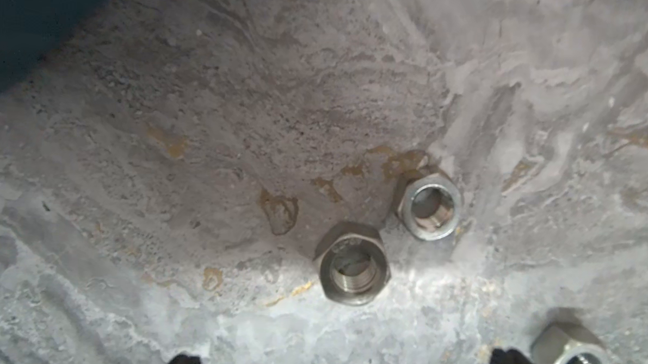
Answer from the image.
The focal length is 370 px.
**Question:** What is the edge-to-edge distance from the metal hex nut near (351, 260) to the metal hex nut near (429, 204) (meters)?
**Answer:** 0.009

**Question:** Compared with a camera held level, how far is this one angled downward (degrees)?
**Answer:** 76

